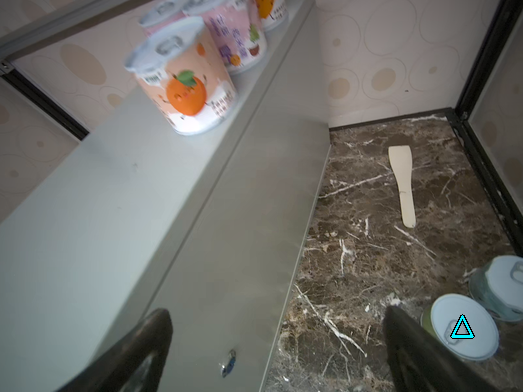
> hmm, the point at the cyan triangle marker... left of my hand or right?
right
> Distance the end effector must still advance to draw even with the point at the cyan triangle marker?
about 13.1cm
